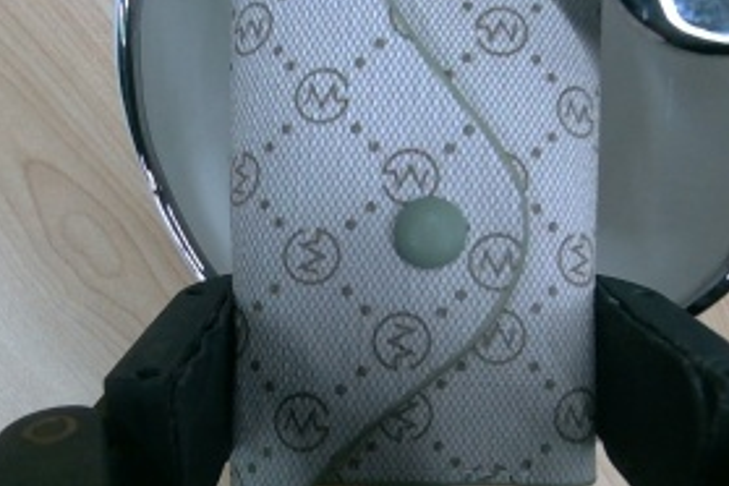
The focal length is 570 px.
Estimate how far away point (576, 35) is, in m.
0.084
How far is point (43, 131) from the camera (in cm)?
17.9
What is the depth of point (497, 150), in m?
0.083
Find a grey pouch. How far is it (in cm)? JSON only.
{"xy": [414, 226], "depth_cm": 8.3}
